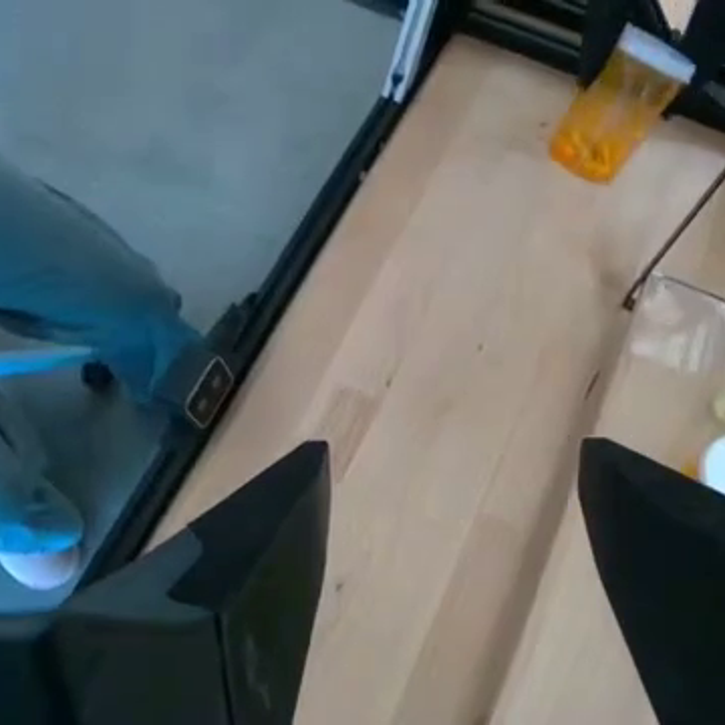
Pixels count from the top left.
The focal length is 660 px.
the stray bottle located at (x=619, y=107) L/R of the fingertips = right
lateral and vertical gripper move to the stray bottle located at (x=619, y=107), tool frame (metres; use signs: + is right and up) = 0.09, 0.06
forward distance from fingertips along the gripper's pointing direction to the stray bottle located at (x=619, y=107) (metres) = 0.23
